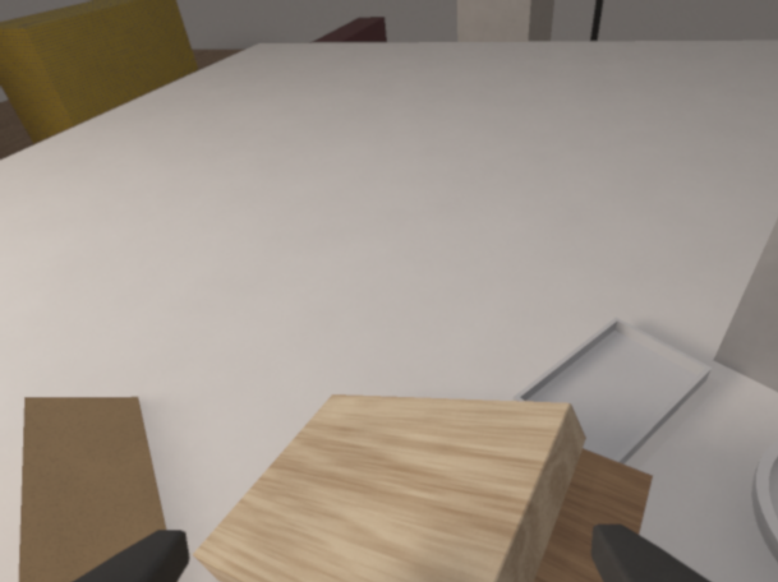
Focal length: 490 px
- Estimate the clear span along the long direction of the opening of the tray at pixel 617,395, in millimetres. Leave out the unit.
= 90
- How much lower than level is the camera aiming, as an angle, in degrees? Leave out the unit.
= 37
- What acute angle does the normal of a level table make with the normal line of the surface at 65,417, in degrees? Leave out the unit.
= 34
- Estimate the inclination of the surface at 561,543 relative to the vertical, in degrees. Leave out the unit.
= 90
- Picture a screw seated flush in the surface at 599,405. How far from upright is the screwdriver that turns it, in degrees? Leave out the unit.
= 0
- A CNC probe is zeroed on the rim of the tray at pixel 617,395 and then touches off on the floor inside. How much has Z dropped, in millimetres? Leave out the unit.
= 8
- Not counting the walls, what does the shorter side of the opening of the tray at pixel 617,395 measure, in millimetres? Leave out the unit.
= 55
